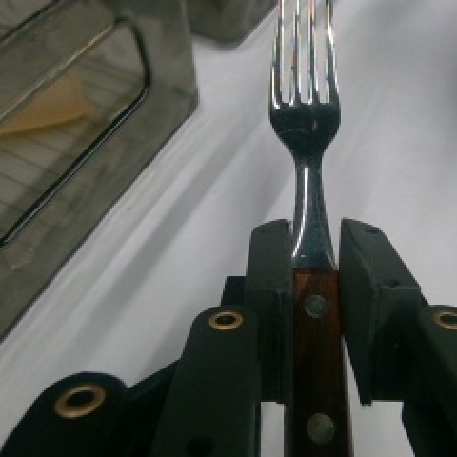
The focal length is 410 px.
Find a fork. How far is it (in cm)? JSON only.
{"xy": [305, 117], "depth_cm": 12.3}
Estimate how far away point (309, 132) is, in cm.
11.9
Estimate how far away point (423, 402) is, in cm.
6.6
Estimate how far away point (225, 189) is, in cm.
17.3
